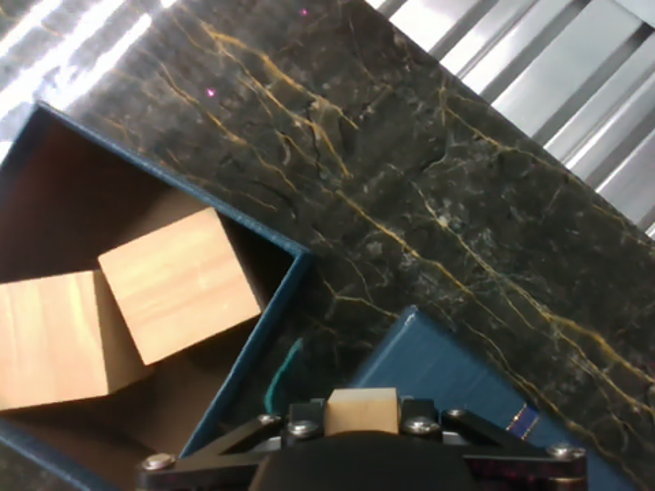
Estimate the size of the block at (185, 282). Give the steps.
Real size ≈ 5.9 cm
Edge pixels: (122, 311), (236, 259)
Size in the image = √((236 - 122)² + (311 - 259)²) = 125 px
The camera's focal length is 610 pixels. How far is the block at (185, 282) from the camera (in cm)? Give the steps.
Distance = focal length × real size / size in the image = 610 × 5.9 / 125 = 28.8 cm
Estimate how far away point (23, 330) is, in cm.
29.5
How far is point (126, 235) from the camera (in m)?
0.35
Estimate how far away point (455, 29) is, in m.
0.36
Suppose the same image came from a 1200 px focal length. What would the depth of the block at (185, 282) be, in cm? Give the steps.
Distance = focal length × real size / size in the image = 1200 × 5.9 / 125 = 56.6 cm
